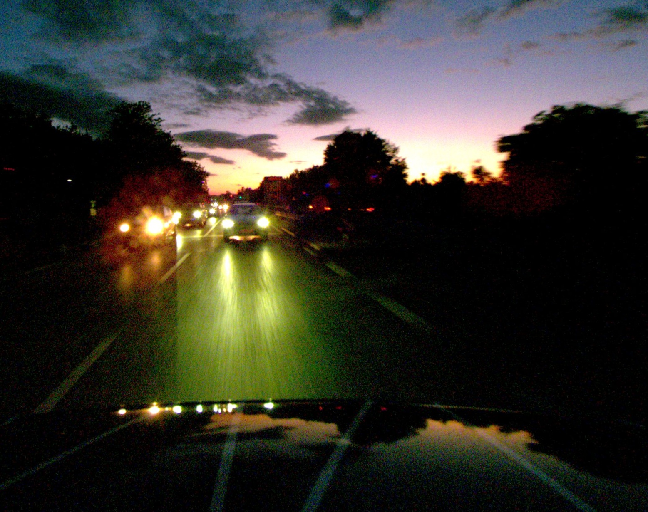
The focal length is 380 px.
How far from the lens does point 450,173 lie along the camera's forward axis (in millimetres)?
56997

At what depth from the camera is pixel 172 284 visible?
7.32 m

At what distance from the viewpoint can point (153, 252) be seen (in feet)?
39.7

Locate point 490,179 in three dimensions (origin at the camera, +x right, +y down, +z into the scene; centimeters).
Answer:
(1284, -630, 3352)

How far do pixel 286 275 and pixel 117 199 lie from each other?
3414 centimetres

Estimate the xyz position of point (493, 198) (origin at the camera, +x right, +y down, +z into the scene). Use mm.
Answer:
(12363, -4524, 31899)

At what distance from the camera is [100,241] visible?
52.9 ft

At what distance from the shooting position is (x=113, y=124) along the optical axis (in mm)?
46202

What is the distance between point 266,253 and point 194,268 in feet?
9.46

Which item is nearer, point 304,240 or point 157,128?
point 304,240

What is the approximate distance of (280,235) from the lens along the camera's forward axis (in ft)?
56.6

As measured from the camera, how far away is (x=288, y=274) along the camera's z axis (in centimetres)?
834

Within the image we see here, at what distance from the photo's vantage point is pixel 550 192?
86.2 feet

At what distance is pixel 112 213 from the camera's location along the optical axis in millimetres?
38011

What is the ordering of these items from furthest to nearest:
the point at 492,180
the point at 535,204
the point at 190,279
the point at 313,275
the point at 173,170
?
1. the point at 173,170
2. the point at 492,180
3. the point at 535,204
4. the point at 313,275
5. the point at 190,279

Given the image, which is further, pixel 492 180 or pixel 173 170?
pixel 173 170

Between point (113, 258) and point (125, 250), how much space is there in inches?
81.6

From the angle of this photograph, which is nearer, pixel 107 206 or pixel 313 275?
pixel 313 275

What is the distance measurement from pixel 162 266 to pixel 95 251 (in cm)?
506

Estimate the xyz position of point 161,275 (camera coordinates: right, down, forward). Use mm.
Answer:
(-3726, 507, 8189)

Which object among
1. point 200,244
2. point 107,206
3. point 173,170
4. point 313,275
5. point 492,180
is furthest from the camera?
point 173,170

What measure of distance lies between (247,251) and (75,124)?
76903mm

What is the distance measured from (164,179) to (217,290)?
51.2 metres
